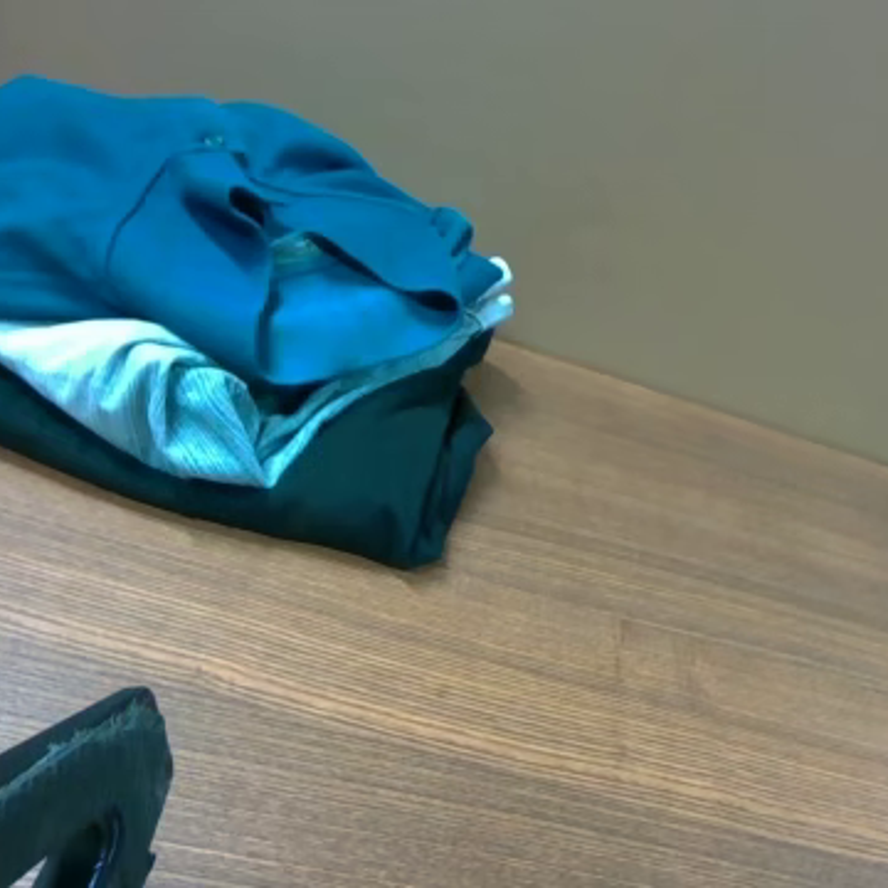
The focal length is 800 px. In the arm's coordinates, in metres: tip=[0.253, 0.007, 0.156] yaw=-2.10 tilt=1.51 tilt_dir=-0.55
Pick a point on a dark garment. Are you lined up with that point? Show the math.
Dark garment: at (363, 457)
Where the gripper would land if it went straight down: below the image
Offset right in the image ≈ -0.049 m
Offset up in the image ≈ 0.250 m
Image right, in the arm's axes = (cos(yaw), sin(yaw)) = (cos(-2.10), sin(-2.10)) = (-0.505, -0.863)
Image up, in the arm's axes = (-sin(yaw), cos(yaw)) = (0.863, -0.505)
Move = offset right · image right + offset up · image up = -0.049 · (-0.505, -0.863) + 0.250 · (0.863, -0.505) = (0.240, -0.084) m
Target = tip + move = (0.253, 0.007) + (0.240, -0.084) = (0.493, -0.077) m
Distance to move = √(0.240² + (-0.084)²) = 0.254 m
Lined up (within 0.02 m)? 0.254 ≥ 0.02, so no
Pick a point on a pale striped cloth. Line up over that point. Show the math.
Pale striped cloth: at (164, 393)
Where the gripper would land if it went straight down: below the image
Offset right in the image ≈ -0.130 m
Offset up in the image ≈ 0.226 m
Image right, in the arm's axes = (cos(yaw), sin(yaw)) = (cos(-2.10), sin(-2.10)) = (-0.505, -0.863)
Image up, in the arm's axes = (-sin(yaw), cos(yaw)) = (0.863, -0.505)
Move = offset right · image right + offset up · image up = -0.130 · (-0.505, -0.863) + 0.226 · (0.863, -0.505) = (0.261, -0.002) m
Target = tip + move = (0.253, 0.007) + (0.261, -0.002) = (0.514, 0.005) m
Distance to move = √(0.261² + (-0.002)²) = 0.261 m
Lined up already (within 0.02 m)? 0.261 ≥ 0.02, so no
